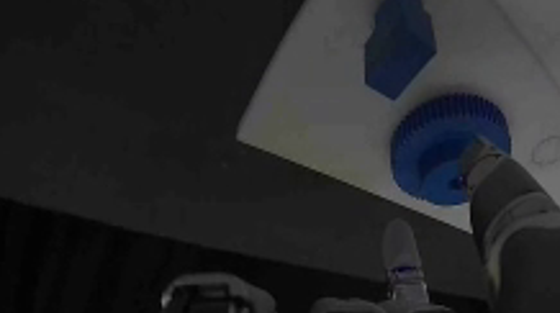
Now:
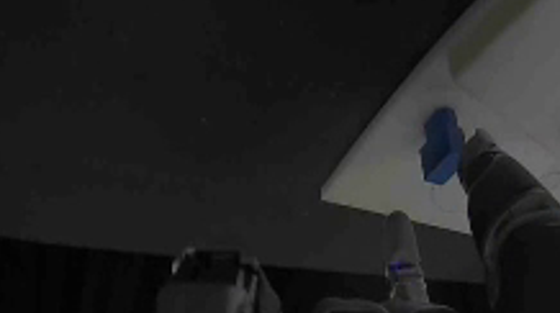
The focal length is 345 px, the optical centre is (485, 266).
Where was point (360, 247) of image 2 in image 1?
[303, 230]
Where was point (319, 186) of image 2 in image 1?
[237, 123]
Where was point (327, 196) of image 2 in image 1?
[245, 137]
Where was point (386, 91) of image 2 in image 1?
out of view
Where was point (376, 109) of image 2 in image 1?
out of view
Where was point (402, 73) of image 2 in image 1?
out of view
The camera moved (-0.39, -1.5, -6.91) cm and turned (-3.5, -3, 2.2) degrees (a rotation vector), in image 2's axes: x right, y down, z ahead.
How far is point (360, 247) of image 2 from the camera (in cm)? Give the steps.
Match in image 1: (303, 230)
Lens distortion: too large to triangulate
Depth ~ 28.4 cm
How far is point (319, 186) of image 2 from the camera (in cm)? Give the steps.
Match in image 1: (237, 123)
Lens distortion: too large to triangulate
Depth ~ 19.8 cm
